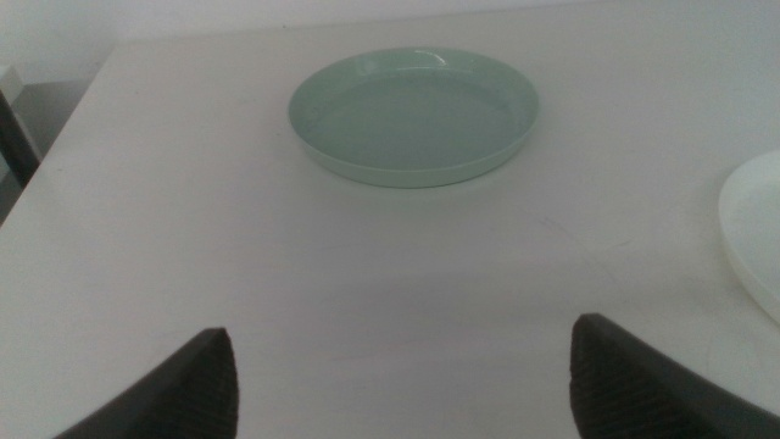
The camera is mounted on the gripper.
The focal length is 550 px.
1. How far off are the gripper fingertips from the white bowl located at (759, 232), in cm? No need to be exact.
It's 27 cm.
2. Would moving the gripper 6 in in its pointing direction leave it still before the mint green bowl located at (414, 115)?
Yes.
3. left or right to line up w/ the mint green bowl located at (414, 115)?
Easy: right.
